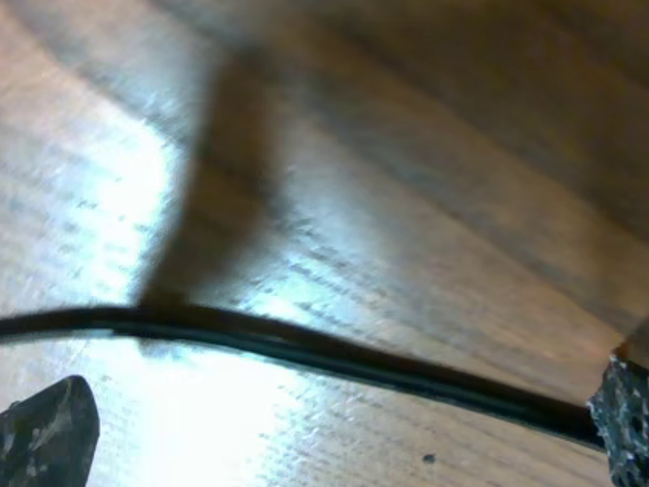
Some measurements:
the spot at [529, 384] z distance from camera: 10 centimetres
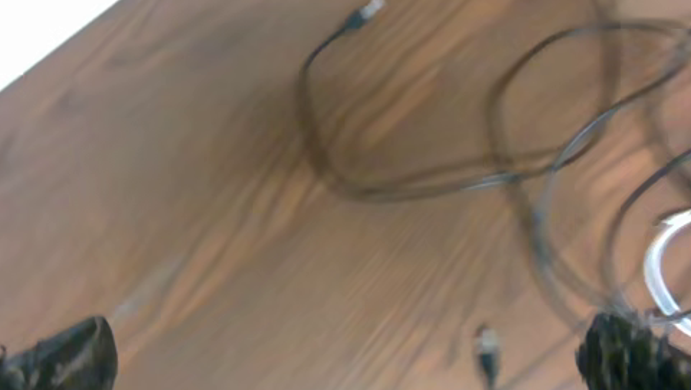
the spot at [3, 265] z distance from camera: 44 centimetres
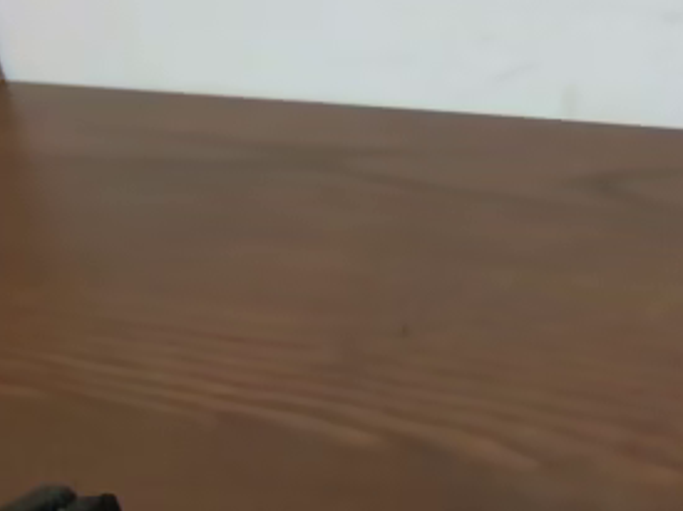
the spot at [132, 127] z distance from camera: 65 centimetres
